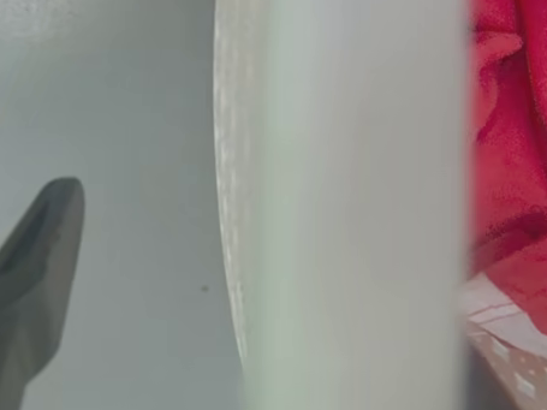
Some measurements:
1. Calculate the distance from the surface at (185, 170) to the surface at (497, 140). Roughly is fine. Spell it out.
Four inches
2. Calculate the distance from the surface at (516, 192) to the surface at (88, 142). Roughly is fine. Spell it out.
Six inches
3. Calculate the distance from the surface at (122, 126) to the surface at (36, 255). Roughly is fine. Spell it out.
Five inches
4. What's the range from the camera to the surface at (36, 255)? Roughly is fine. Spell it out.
Three inches
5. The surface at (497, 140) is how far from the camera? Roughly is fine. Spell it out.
Eight inches
